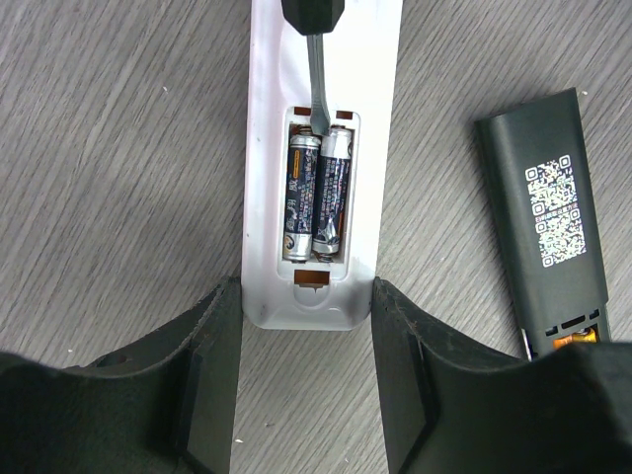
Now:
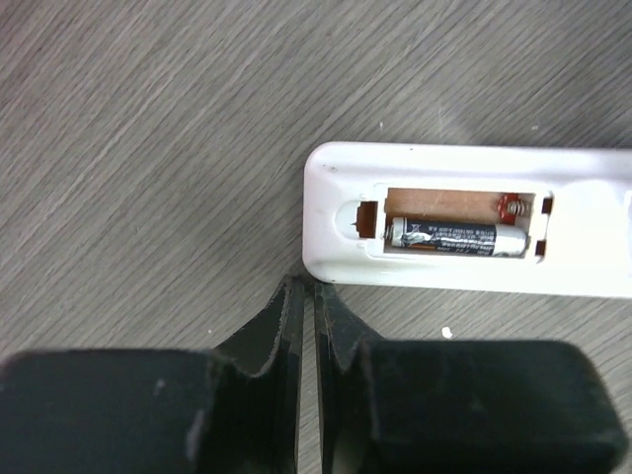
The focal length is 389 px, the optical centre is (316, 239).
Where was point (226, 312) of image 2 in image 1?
[80, 324]
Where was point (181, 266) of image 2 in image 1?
[12, 293]
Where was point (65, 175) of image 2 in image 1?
out of view
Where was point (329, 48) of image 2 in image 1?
[83, 25]
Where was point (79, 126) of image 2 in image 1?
out of view
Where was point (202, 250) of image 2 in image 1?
[29, 269]
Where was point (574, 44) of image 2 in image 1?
out of view
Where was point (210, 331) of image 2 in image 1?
[71, 349]
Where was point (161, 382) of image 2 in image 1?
on the gripper
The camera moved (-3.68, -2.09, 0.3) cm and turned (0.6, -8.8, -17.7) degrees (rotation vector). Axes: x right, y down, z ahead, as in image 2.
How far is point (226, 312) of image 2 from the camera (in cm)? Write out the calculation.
Same point in image 1: (80, 324)
Lens distortion: small
Without the rotation = (80, 324) rotated by (-0.6, 8.8, 17.7) degrees = (141, 260)
Disparity in x = 141 - 226 = -85 px
Pixels from centre = 141 - 316 = -175 px
Depth = (focal length * move right - pixels from centre * move ahead) / disparity = (389 * (-3.68) - (-175) * 0.3) / (-85) = (-1431.52 - (-52.5)) / (-85) = -1379.02 / (-85) = 16.2 cm
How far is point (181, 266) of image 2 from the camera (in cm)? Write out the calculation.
Same point in image 1: (12, 293)
Lens distortion: small
Without the rotation = (12, 293) rotated by (-0.6, 8.8, 17.7) degrees = (95, 214)
Disparity in x = 95 - 181 = -86 px
Pixels from centre = 95 - 316 = -221 px
Depth = (focal length * move right - pixels from centre * move ahead) / disparity = (389 * (-3.68) - (-221) * 0.3) / (-86) = (-1431.52 - (-66.3)) / (-86) = -1365.22 / (-86) = 15.9 cm
